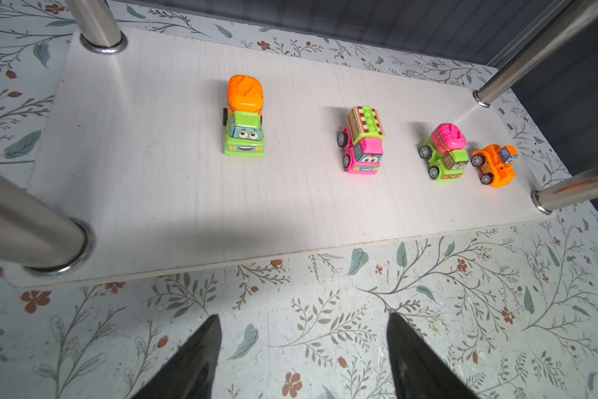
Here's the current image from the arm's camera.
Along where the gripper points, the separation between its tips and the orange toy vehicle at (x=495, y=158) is 17.8 cm.
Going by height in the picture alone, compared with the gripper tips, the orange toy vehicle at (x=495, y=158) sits higher.
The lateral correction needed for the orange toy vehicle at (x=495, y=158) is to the right.
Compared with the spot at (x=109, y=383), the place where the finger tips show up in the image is higher.
